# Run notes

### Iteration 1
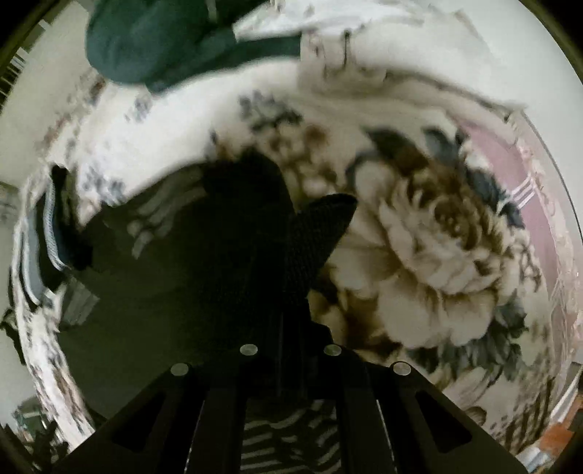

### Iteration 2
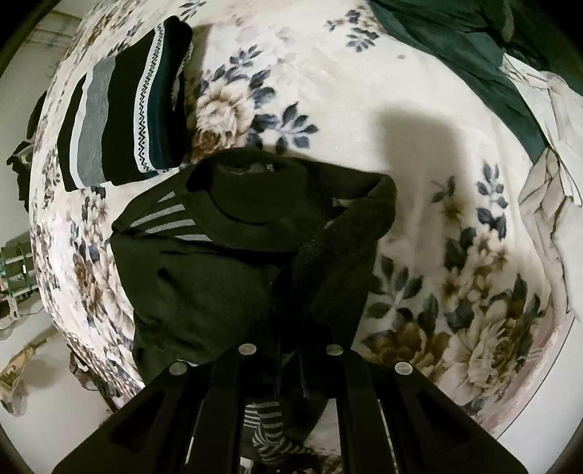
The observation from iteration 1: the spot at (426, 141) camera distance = 15.9 cm.
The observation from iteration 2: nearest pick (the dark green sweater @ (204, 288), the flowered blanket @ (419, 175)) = The flowered blanket.

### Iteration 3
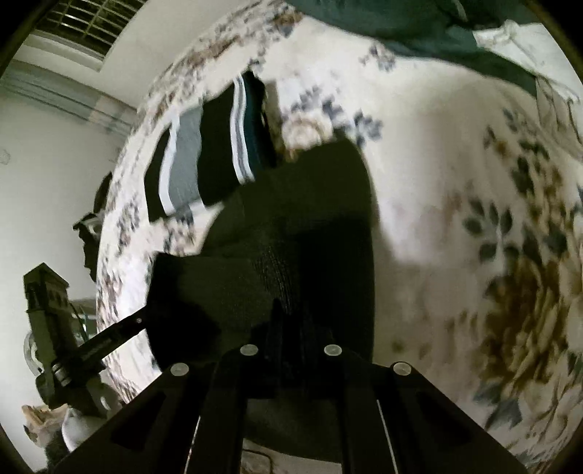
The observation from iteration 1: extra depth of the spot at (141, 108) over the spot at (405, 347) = 11.6 cm.
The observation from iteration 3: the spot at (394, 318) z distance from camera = 19.6 cm.
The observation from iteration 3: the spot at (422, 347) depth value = 17.4 cm.
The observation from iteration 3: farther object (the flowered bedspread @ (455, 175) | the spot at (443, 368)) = The flowered bedspread @ (455, 175).
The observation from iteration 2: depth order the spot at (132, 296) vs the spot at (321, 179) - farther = The spot at (132, 296).
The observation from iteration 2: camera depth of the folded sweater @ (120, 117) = 18.2 cm.
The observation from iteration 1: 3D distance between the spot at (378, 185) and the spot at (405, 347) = 12.5 cm.
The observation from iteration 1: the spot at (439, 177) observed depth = 15.2 cm.
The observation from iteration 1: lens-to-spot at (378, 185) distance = 16.1 cm.
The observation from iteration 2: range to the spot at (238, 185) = 23.1 cm.
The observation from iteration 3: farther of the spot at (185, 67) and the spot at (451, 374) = The spot at (185, 67).
